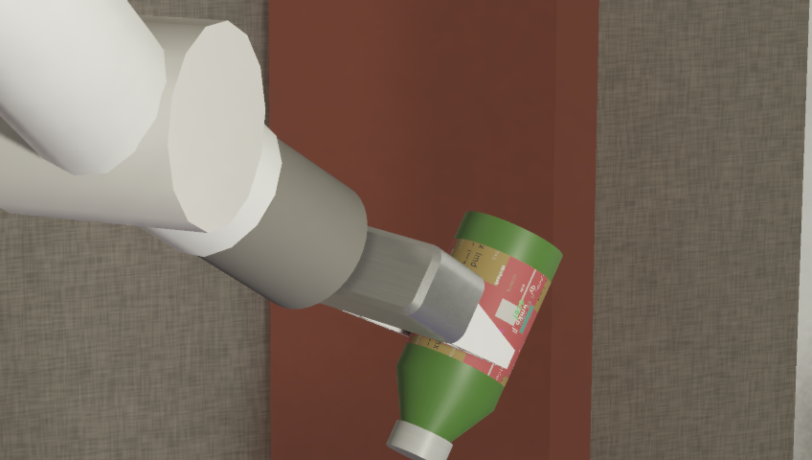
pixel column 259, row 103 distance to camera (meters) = 1.19
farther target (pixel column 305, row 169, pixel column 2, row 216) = pixel column 2, row 216
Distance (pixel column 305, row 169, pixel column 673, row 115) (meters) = 3.14
